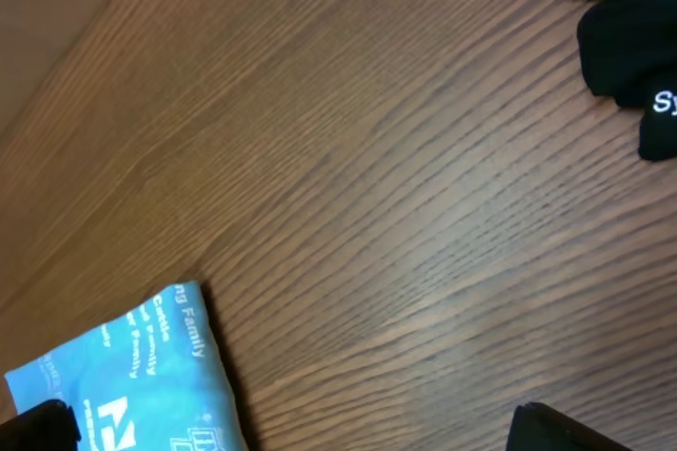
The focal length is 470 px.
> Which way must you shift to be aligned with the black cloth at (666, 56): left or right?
Right.
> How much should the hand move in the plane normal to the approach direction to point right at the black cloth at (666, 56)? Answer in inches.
Right by 7 inches; up by 3 inches.
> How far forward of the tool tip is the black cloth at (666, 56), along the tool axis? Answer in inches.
About 6 inches.
